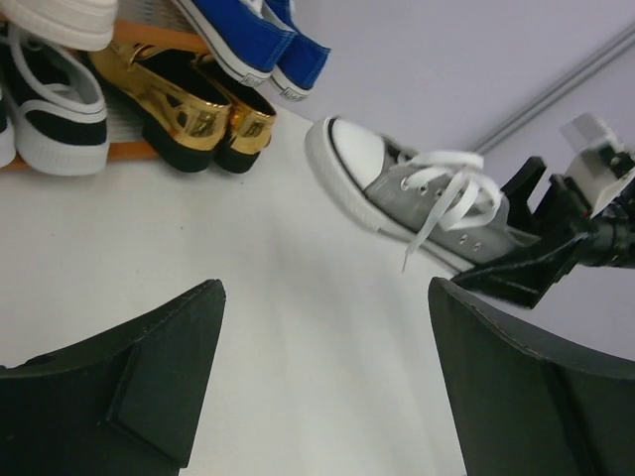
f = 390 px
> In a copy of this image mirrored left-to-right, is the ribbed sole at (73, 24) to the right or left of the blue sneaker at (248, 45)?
Right
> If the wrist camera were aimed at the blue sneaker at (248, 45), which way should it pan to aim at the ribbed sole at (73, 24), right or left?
Left
